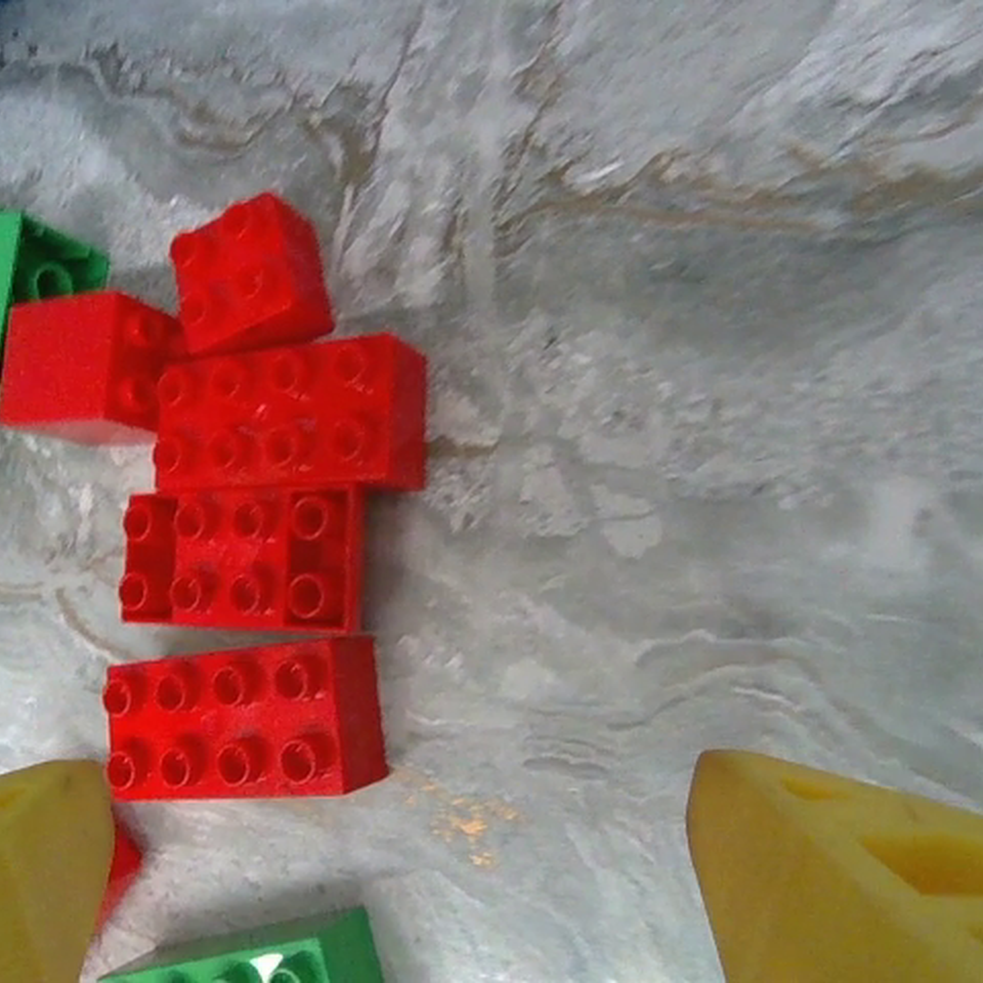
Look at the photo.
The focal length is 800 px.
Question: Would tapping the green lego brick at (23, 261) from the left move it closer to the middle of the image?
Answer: Yes.

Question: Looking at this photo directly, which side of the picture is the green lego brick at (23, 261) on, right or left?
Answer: Left.

